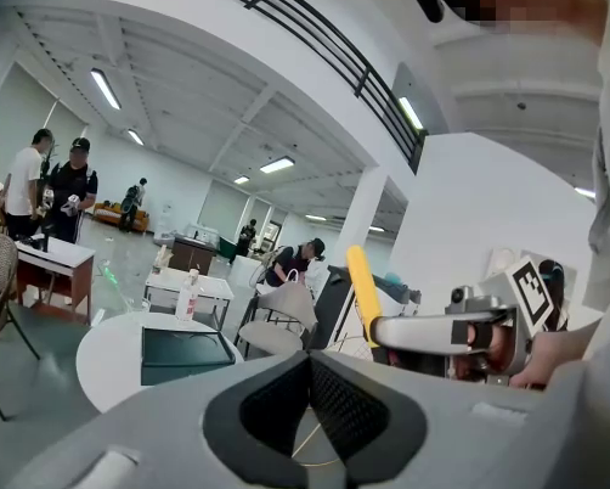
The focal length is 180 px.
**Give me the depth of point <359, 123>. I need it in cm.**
183 cm.

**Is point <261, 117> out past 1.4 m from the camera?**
Yes.

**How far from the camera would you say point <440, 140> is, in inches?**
100 in.

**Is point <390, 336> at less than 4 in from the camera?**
No.

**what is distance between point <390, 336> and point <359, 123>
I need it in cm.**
229 cm.

